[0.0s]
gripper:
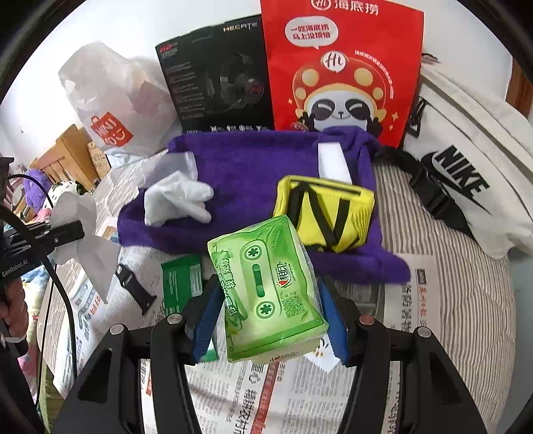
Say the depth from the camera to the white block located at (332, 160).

Roughly 23.3cm

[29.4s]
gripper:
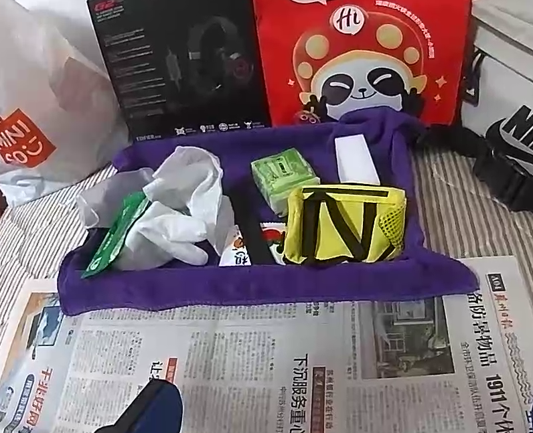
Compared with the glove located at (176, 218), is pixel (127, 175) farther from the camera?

Yes

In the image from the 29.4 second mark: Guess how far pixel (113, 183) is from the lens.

Roughly 46.9cm

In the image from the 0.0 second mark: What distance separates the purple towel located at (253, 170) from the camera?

Roughly 31.0cm

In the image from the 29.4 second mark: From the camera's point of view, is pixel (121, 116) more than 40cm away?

Yes

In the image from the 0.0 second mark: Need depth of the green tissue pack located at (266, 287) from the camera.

Roughly 10.0cm

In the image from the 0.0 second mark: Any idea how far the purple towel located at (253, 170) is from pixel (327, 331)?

Roughly 26.8cm

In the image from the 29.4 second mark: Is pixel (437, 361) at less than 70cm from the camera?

Yes

